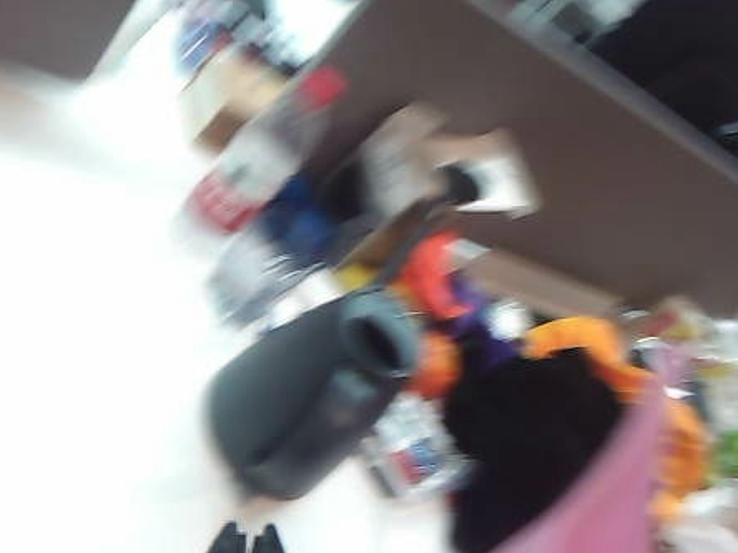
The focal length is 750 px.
As for the point at [200, 206] and the point at [602, 178], the farther away is the point at [602, 178].
As for the point at [97, 274] and the point at [722, 178], the farther away is the point at [722, 178].
As for the point at [198, 244] and the point at [142, 404], the farther away is the point at [198, 244].
